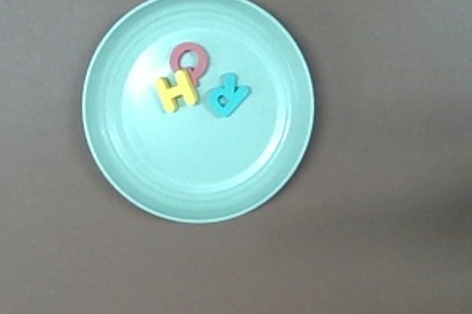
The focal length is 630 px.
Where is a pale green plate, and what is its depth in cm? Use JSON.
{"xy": [161, 173], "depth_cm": 56.8}
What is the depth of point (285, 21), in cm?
54.3
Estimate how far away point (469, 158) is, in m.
0.56
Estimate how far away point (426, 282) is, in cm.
58.4
